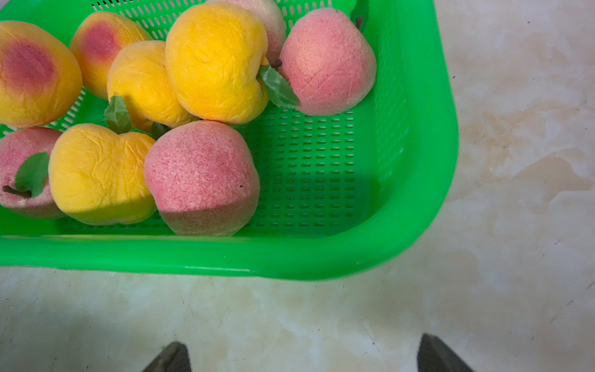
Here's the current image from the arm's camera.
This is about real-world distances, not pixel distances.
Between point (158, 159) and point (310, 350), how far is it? 15.2cm
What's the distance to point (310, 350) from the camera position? 19.4cm
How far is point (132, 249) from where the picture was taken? 14.4cm
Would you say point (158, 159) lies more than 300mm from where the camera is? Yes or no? no
